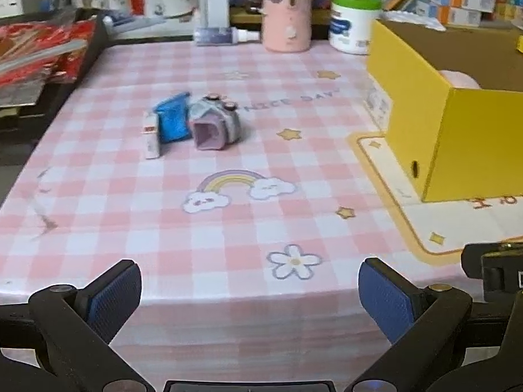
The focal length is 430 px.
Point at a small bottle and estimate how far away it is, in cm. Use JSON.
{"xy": [224, 35], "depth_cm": 76.0}
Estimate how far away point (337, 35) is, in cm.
74.7
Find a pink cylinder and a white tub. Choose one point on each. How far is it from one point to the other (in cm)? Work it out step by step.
Pink cylinder: pixel (287, 3), depth ≈ 69.5 cm
White tub: pixel (356, 23), depth ≈ 71.5 cm
Offset across the image ≈ 12.6 cm
Depth offset = 71.5 − 69.5 = 2.0 cm
Distance = √(offset across the image² + depth offset²) = √(12.6² + 2.0²) = 12.8 cm
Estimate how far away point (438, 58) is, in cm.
53.1
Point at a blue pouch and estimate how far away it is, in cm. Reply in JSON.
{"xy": [173, 118], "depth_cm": 47.1}
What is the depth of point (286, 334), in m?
0.323
